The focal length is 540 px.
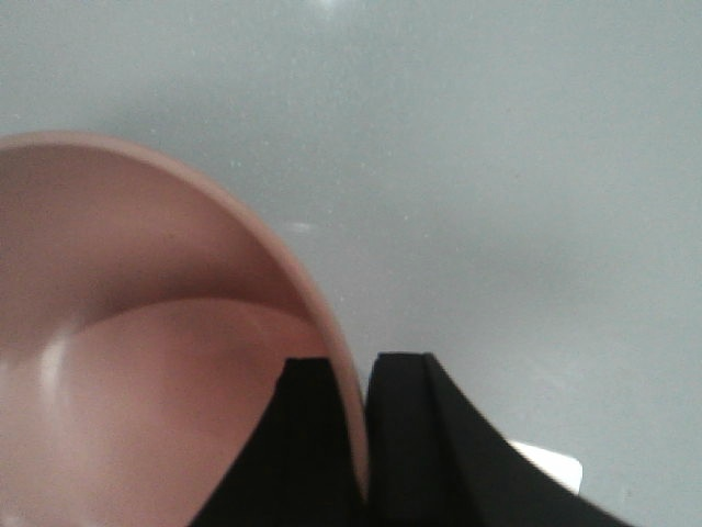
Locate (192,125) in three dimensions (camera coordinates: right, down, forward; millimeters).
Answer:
(-59, -48, 206)

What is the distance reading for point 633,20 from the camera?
18.8cm

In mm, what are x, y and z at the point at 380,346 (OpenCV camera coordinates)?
(11, 34, 192)

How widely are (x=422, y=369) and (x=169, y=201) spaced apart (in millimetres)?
79

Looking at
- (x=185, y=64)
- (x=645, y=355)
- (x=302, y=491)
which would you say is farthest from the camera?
(x=185, y=64)

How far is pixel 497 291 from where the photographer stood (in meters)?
0.19

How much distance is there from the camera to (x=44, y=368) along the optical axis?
0.16 metres

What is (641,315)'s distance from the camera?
18.1 cm

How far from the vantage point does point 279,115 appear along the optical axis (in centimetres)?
20.2

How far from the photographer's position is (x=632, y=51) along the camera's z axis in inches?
7.35

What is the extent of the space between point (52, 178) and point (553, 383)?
0.16 metres

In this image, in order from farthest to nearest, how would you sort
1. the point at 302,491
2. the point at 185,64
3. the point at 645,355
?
1. the point at 185,64
2. the point at 645,355
3. the point at 302,491

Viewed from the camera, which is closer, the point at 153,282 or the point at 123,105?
the point at 153,282

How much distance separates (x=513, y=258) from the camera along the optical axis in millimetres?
188

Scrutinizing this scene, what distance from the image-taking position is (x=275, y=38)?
0.20 m

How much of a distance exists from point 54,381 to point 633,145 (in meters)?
0.20

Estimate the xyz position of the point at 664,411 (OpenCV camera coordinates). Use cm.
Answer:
(10.3, 5.2, 17.8)

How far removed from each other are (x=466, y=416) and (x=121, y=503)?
0.11 metres

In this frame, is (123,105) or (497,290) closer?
(497,290)

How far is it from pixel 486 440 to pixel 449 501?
0.045ft

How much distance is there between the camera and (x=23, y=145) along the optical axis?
12.1cm

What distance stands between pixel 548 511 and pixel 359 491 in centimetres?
2.8
